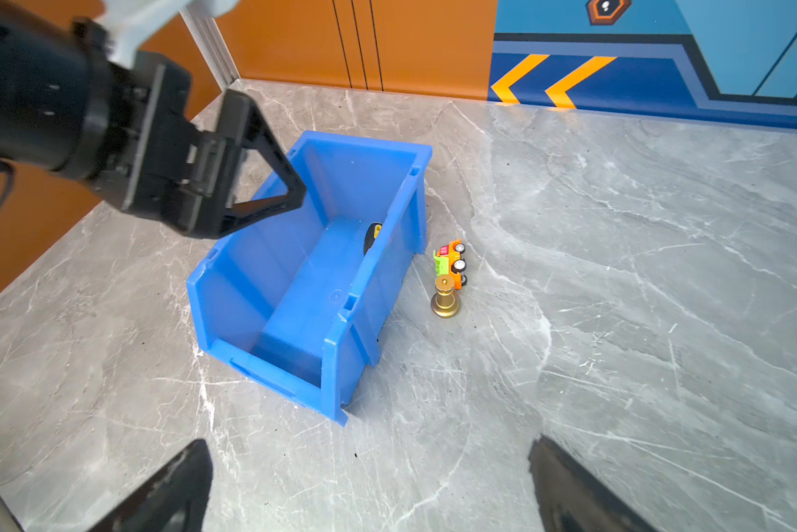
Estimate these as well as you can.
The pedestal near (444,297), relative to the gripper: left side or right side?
Right.

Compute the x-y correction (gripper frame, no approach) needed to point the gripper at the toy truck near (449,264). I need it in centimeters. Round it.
Right 9 cm, then down 6 cm.

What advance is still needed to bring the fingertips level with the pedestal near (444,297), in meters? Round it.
Approx. 0.21 m.

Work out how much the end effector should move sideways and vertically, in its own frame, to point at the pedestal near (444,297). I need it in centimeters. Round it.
Right 8 cm, then down 8 cm.

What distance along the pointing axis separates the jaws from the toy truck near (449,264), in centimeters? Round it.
Approx. 24 cm.

